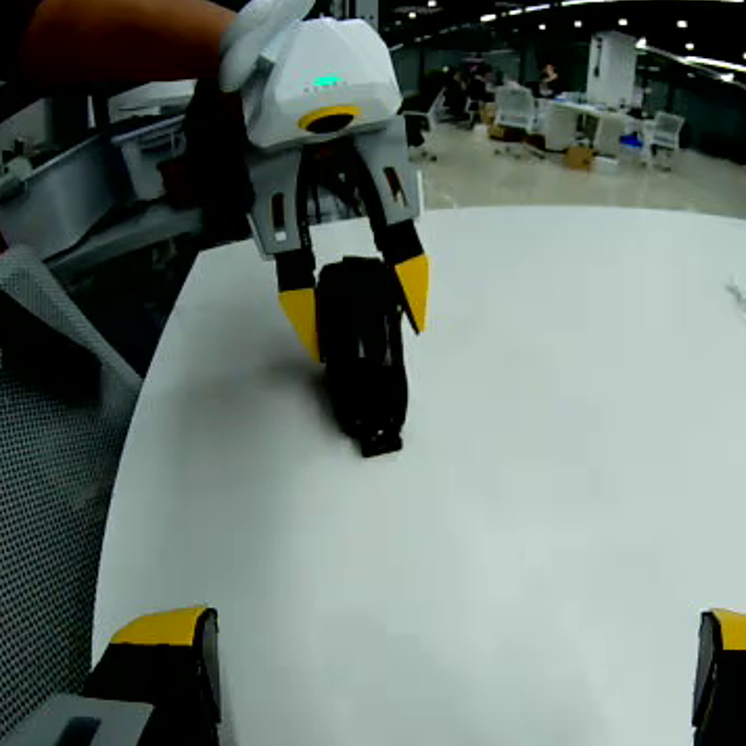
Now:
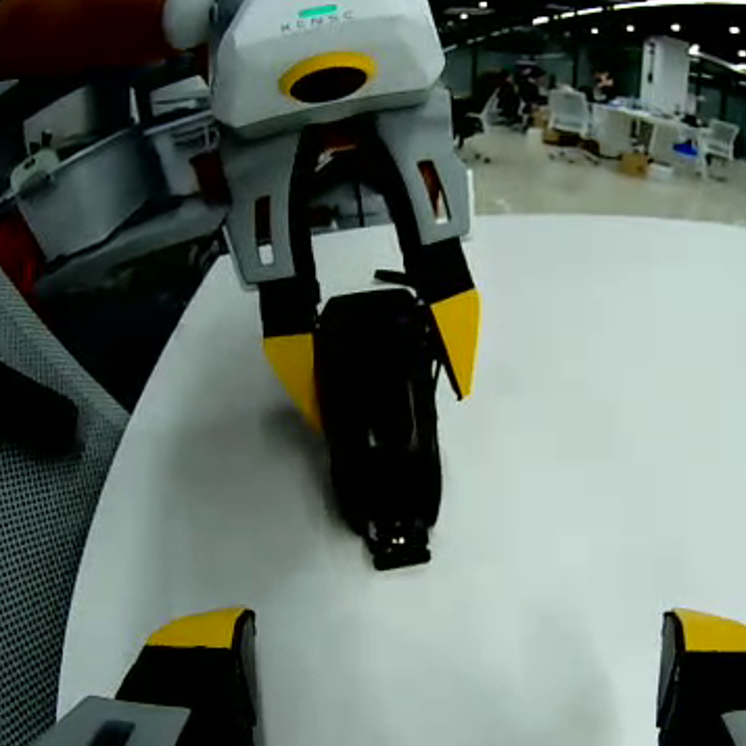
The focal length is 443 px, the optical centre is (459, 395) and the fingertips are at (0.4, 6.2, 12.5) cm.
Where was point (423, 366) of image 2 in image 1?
[392, 308]
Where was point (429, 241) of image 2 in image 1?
[392, 222]
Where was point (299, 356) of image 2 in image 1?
[304, 302]
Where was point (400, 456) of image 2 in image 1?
[378, 369]
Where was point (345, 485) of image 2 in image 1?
[337, 390]
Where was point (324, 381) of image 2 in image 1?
[321, 319]
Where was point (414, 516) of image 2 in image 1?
[389, 415]
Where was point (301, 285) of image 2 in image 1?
[305, 255]
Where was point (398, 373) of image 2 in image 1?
[378, 307]
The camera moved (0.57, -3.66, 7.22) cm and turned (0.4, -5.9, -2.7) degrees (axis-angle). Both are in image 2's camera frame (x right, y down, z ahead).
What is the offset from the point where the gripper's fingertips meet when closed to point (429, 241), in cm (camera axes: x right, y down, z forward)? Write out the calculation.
In image 1: (392, 222)
Lens distortion: too large to triangulate
Depth by eye ~ 16.5 cm
Right of the camera ~ -1.2 cm
Down from the camera ~ -6.0 cm
From the fingertips = (right, down, depth) - fingertips = (-1.2, -6.0, 16.5) - (0.4, 6.2, 12.5) = (-1.6, -12.2, 4.0) cm
Would closing now pinch that exact spot? no
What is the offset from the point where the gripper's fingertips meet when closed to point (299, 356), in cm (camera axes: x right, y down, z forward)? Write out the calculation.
In image 1: (304, 302)
Lens distortion: small
Without the rotation = (304, 302) rotated by (-0.4, 5.9, 2.7) degrees = (358, 302)
Parallax in x = 358 - 299 = 59 px
Pixels from centre = 358 - 459 = -101 px
Depth = (focal length * move right - pixels from centre * move ahead) / parallax = (443 * 0.57 - (-101) * 7.22) / 59 = (252.51 - (-729.22)) / 59 = 981.73 / 59 = 16.6 cm
Right of the camera ~ -6.3 cm
Down from the camera ~ -1.6 cm
From the fingertips = (right, down, depth) - fingertips = (-6.3, -1.6, 16.6) - (0.4, 6.2, 12.5) = (-6.7, -7.8, 4.1) cm
Would closing now pinch that exact spot? no
